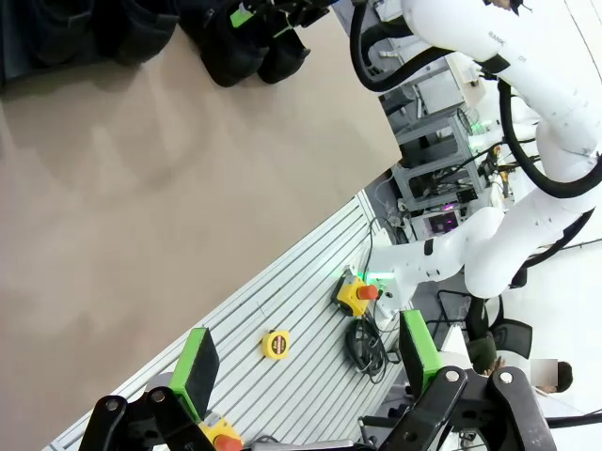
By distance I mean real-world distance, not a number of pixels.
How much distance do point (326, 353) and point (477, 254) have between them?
43.3cm

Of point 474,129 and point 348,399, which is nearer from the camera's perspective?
point 348,399

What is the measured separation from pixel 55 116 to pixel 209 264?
296mm

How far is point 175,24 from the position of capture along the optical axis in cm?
30.3

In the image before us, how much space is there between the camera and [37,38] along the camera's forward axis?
22.3 centimetres

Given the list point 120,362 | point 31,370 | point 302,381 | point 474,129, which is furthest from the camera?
point 474,129

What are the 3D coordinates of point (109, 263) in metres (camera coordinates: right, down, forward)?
(-0.232, 0.038, 0.365)

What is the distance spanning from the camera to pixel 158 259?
16.30 inches

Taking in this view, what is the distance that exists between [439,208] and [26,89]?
2925mm

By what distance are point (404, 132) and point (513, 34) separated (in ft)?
8.731

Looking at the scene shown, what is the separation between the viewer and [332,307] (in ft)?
2.767

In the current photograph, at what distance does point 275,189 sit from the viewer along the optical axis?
22.99 inches

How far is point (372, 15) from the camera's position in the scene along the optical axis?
354.3 cm

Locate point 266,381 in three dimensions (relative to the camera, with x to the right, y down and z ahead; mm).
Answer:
(-75, 311, 665)

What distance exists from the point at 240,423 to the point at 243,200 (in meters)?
0.435

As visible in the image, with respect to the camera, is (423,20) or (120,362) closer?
(423,20)

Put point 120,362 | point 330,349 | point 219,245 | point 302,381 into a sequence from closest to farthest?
point 120,362
point 219,245
point 302,381
point 330,349

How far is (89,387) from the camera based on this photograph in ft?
1.028

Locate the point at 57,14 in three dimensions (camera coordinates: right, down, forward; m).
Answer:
(-0.230, -0.204, 0.211)

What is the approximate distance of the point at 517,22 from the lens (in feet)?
0.898

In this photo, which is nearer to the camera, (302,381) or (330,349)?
(302,381)

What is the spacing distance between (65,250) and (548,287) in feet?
13.414

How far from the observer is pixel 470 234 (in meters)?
0.765
